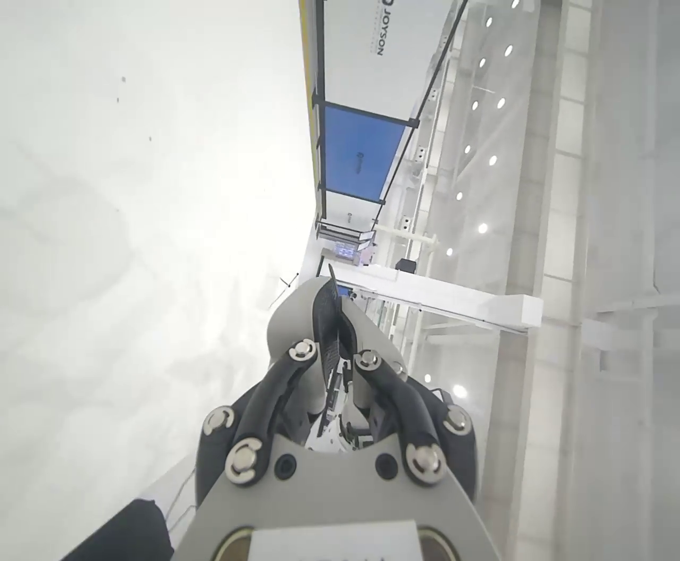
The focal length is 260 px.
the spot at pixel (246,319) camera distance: 0.4 meters
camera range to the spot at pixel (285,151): 0.4 meters
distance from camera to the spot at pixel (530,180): 4.3 meters
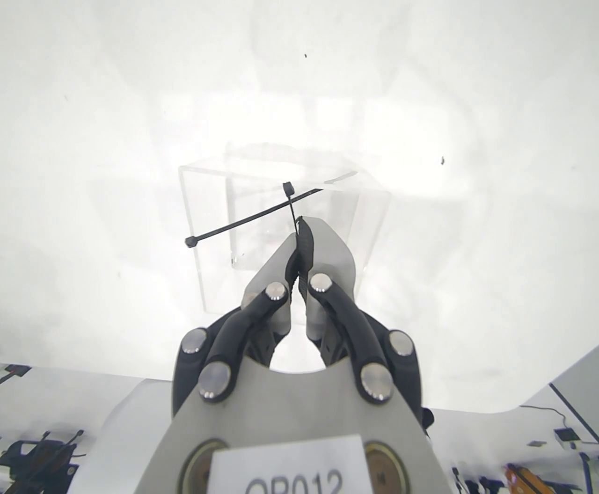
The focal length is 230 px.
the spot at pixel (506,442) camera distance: 2.0 meters
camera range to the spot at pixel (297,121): 0.1 meters
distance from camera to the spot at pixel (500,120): 0.1 meters
